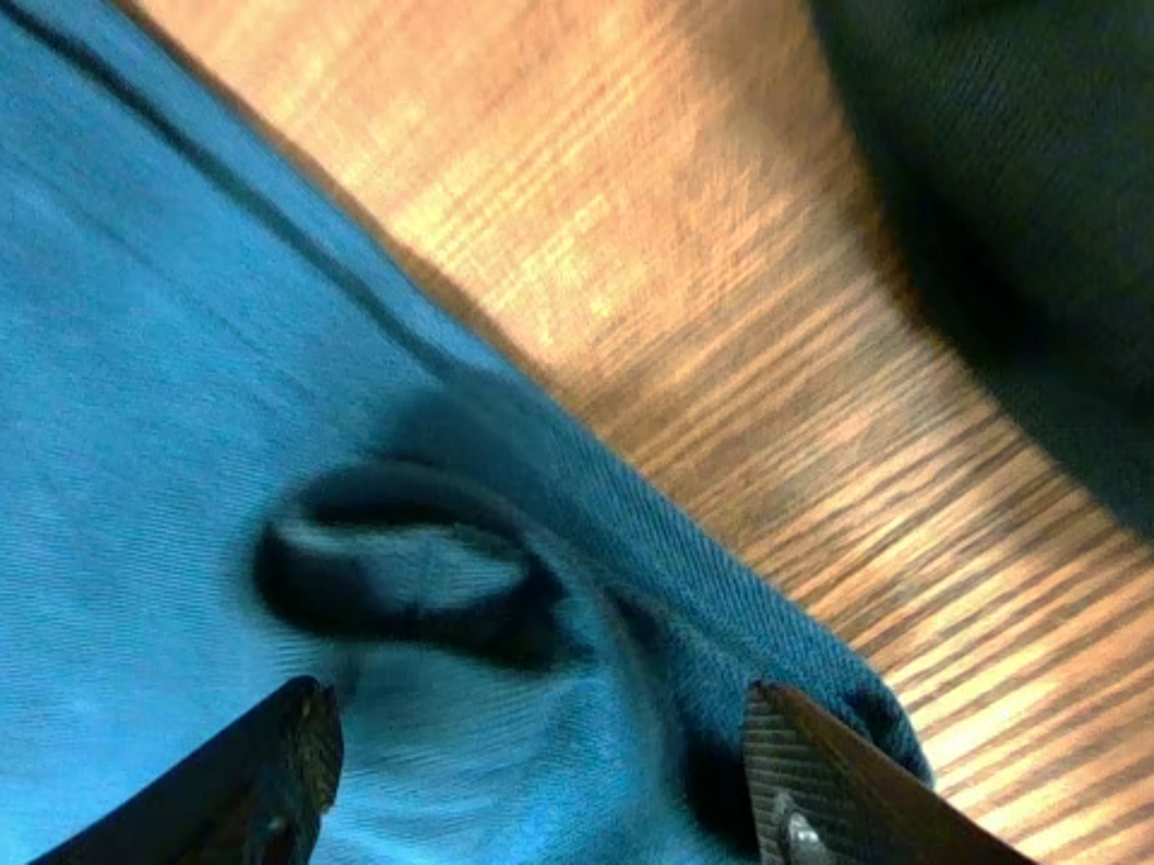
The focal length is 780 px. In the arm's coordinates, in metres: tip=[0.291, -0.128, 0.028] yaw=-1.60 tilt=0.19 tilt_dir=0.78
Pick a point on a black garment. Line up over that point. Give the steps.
Black garment: at (1090, 130)
Where the gripper would land: (571, 576)
Offset right in the image ≈ 0.055 m
Offset up in the image ≈ 0.067 m
Image right, in the arm's axes = (cos(yaw), sin(yaw)) = (cos(-1.60), sin(-1.60)) = (-0.029, -1.000)
Image up, in the arm's axes = (-sin(yaw), cos(yaw)) = (1.000, -0.029)
Move = offset right × image right + offset up × image up = 0.055 × (-0.029, -1.000) + 0.067 × (1.000, -0.029) = (0.065, -0.057) m
New position = tip + move = (0.291, -0.128) + (0.065, -0.057) = (0.356, -0.185) m
Length of the move = √(0.065² + (-0.057)²) = 0.086 m
Already lined up (within 0.02 m)? 0.086 ≥ 0.02, so no
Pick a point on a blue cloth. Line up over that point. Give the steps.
Blue cloth: at (123, 364)
Where the gripper would land: (571, 576)
Offset right in the image ≈ -0.078 m
Offset up in the image ≈ 0.033 m
Image right, in the arm's axes = (cos(yaw), sin(yaw)) = (cos(-1.60), sin(-1.60)) = (-0.029, -1.000)
Image up, in the arm's axes = (-sin(yaw), cos(yaw)) = (1.000, -0.029)
Move = offset right × image right + offset up × image up = -0.078 × (-0.029, -1.000) + 0.033 × (1.000, -0.029) = (0.035, 0.077) m
New position = tip + move = (0.291, -0.128) + (0.035, 0.077) = (0.326, -0.051) m
Length of the move = √(0.035² + 0.077²) = 0.085 m
Already lined up (within 0.02 m)? 0.085 ≥ 0.02, so no
